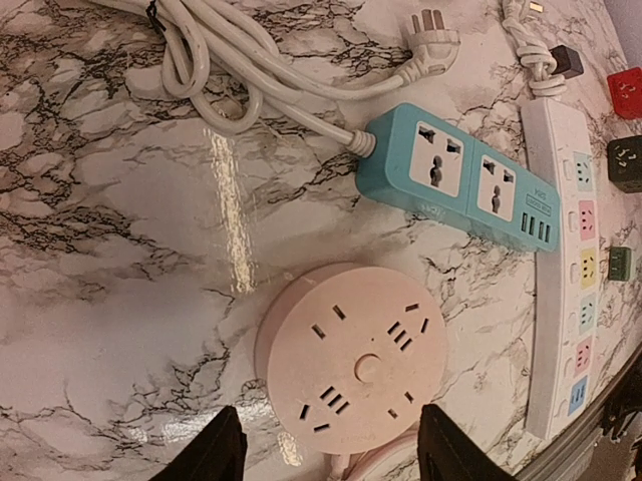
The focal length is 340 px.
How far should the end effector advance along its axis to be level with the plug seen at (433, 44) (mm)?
150mm
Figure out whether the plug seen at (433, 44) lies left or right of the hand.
Right
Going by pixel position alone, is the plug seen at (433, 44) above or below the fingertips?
Above
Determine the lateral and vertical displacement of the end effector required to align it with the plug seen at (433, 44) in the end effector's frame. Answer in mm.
Right by 64mm, then up by 127mm
